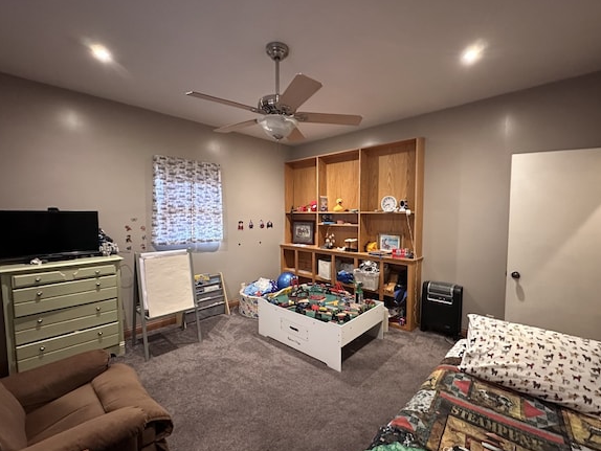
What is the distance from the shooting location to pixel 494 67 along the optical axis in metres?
2.29

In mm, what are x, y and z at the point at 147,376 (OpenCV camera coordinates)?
(-1390, 1379, 2549)

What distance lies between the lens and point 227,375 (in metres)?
2.54

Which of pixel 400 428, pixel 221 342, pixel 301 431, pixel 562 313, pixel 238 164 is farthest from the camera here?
pixel 238 164

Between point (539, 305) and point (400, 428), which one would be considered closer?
point (400, 428)

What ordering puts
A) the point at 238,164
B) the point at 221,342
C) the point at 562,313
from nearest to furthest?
1. the point at 562,313
2. the point at 221,342
3. the point at 238,164

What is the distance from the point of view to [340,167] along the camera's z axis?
443cm

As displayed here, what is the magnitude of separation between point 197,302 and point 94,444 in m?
2.36

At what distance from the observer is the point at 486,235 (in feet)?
9.77

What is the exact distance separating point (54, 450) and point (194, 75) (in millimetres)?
2649

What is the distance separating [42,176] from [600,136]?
523cm

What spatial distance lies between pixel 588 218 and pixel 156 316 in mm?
4216

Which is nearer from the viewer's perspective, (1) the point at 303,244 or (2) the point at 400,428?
(2) the point at 400,428

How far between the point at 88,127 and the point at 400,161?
3.70 meters

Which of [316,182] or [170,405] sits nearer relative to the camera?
[170,405]

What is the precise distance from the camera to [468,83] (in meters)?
2.57

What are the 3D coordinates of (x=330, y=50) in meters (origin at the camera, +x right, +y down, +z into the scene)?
(0.23, -1.33, 2.11)

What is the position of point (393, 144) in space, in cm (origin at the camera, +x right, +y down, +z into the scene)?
(125, -108, 367)

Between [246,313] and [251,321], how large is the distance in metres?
0.22

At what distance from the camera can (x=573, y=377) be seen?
4.32 feet

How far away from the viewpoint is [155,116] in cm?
353

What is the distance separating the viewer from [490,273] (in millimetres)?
2950

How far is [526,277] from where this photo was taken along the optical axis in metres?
2.49
